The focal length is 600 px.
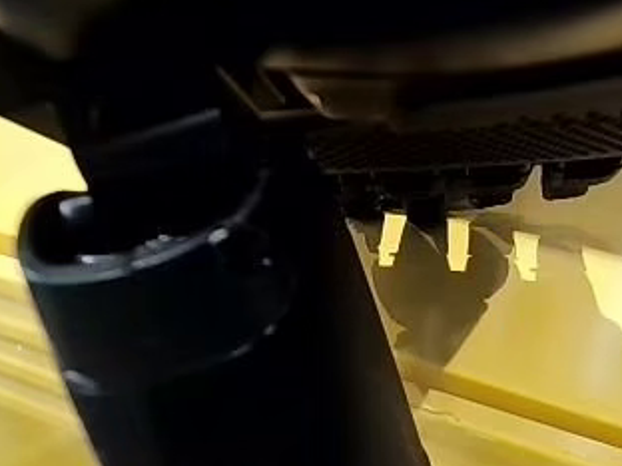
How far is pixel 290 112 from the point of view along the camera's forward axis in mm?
63

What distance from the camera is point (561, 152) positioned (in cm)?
7.1

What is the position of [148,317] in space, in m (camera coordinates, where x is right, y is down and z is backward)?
(-0.015, 0.008, -0.060)

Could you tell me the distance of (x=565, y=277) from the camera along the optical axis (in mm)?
173

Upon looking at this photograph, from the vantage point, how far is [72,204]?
6.6cm

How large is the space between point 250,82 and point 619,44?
0.109ft

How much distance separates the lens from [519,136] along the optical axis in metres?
0.066

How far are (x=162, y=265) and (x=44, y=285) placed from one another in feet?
0.036

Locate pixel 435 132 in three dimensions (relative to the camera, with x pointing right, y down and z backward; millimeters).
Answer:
(13, -11, -64)

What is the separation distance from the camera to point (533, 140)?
67 millimetres

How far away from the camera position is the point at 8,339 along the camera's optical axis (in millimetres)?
188

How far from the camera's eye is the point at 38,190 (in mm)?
208

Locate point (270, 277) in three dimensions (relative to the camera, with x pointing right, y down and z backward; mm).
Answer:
(-4, 4, -61)

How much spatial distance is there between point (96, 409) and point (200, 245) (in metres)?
0.021

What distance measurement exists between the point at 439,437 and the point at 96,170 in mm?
89

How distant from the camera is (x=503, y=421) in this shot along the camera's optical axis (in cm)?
12.0

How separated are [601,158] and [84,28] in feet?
0.201

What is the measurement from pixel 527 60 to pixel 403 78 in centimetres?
1.1
